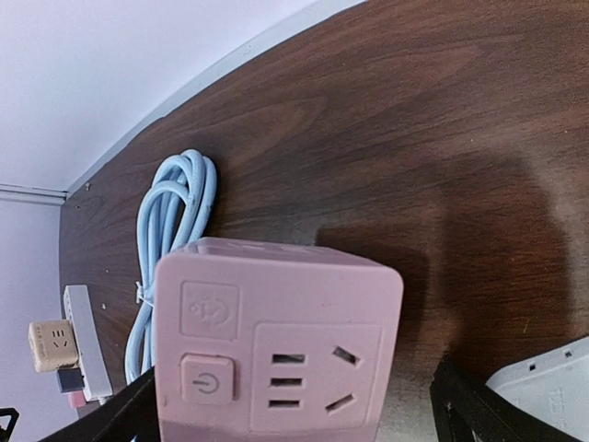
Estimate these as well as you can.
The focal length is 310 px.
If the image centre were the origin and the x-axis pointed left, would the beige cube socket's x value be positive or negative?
Positive

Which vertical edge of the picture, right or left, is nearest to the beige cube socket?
Left

